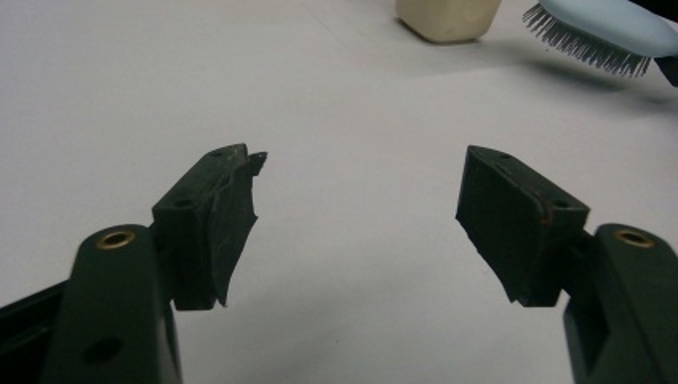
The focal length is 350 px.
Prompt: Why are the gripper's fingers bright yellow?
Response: The gripper's fingers aren't yellow; they are a dark, nearly black colour.

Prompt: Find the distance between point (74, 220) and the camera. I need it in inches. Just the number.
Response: 6

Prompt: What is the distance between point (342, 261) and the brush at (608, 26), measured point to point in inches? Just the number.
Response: 12

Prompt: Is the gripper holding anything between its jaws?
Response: No, nothing.

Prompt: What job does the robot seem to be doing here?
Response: No clear task is under way yet; the open gripper is just hovering over a pale surface with a couple of objects on it.

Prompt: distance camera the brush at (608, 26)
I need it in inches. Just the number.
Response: 11

